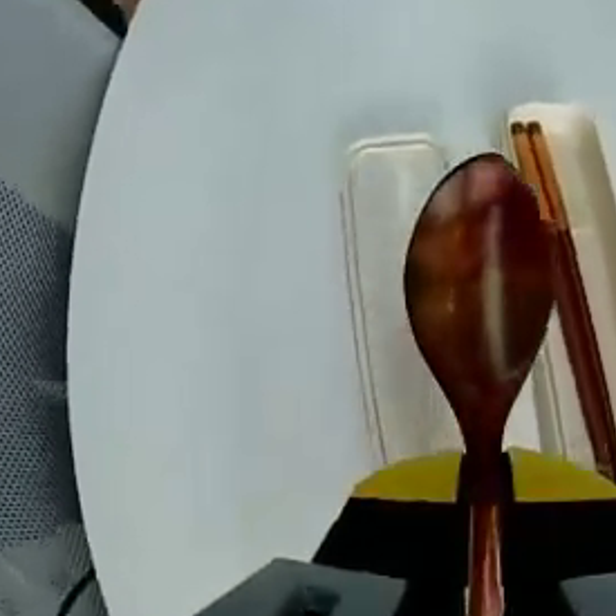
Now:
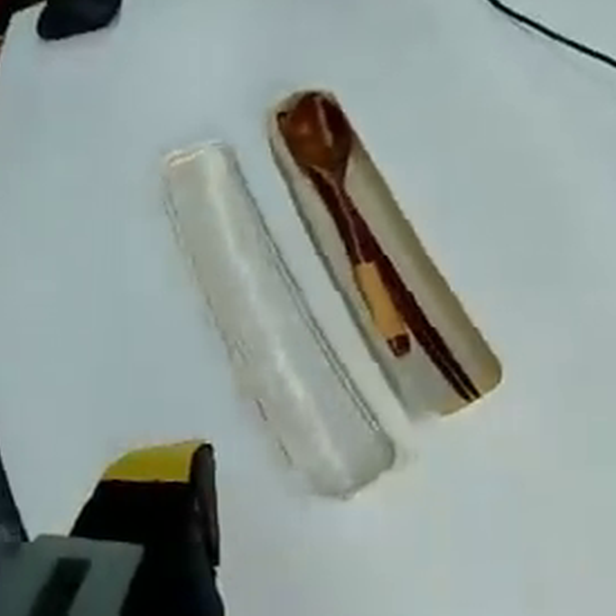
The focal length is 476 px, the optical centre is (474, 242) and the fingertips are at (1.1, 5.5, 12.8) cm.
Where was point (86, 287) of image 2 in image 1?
[219, 289]
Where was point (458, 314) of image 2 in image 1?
out of view
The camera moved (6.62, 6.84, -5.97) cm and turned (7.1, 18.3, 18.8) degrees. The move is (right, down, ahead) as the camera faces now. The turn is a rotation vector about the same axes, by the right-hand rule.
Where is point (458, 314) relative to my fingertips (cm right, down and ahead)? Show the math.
In image 1: out of view, so can't triangulate
Estimated depth ≈ 26.1 cm
Right of the camera = (x - centre x) × depth / focal length = (458 - 474) × 26.1 / 476 = -0.9 cm
Down from the camera = (y - centre y) × depth / focal length = (314 - 242) × 26.1 / 476 = 3.9 cm
From the fingertips = (right, down, depth) - fingertips = (-0.9, 3.9, 26.1) - (1.1, 5.5, 12.8) = (-2.0, -1.6, 13.3) cm
If I closed now, would that point be between the fingertips? no
